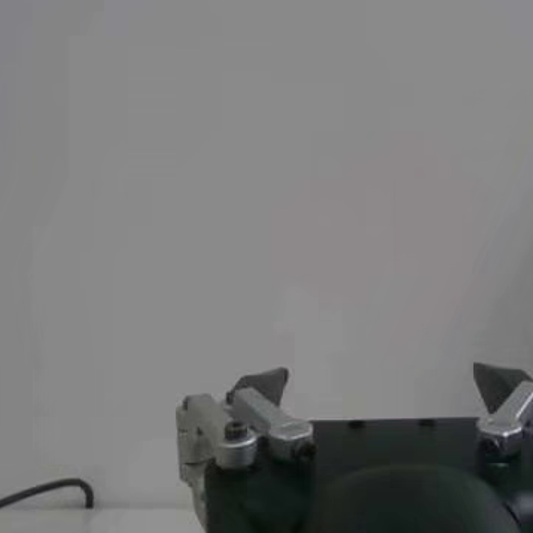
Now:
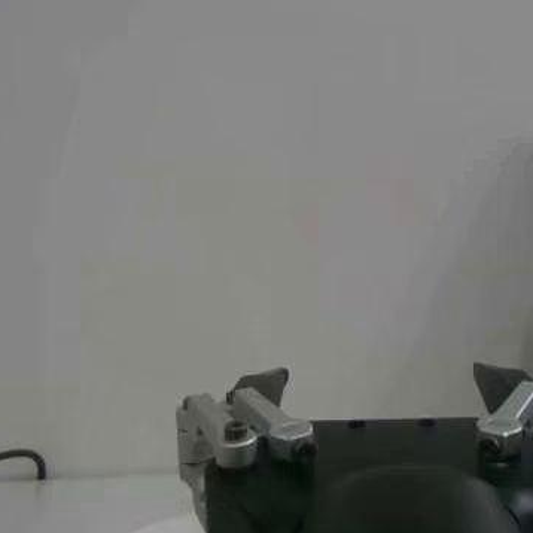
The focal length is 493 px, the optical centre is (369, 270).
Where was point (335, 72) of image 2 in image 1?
[385, 99]
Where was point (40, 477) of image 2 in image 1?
[89, 505]
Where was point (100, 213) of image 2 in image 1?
[153, 243]
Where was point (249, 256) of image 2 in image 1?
[297, 286]
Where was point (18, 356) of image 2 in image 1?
[72, 384]
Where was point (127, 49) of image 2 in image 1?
[182, 82]
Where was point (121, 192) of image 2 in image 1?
[173, 222]
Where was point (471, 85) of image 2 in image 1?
[523, 110]
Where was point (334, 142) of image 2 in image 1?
[383, 170]
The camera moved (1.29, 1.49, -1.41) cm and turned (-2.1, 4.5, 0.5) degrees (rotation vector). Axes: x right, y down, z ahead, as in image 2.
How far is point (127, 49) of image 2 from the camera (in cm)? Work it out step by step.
Same point in image 1: (182, 82)
Lens distortion: small
Corrected for the turn = (182, 82) rotated by (2.1, -4.5, -0.5) degrees = (131, 56)
Disparity in y = 56 - 49 = 7 px, too small to triangulate
Estimated depth: about 54.2 cm
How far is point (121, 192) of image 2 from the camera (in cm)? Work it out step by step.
Same point in image 1: (173, 222)
Lens distortion: small
Corrected for the turn = (173, 222) rotated by (2.1, -4.5, -0.5) degrees = (125, 204)
Disparity in y = 204 - 192 = 12 px
Pixels from centre = 204 - 270 = -66 px
Depth = (focal length * move down - pixels from centre * move ahead) / disparity = (493 * 1.49 - (-66) * (-1.41)) / 12 = (734.57 - 93.06) / 12 = 641.51 / 12 = 53.5 cm
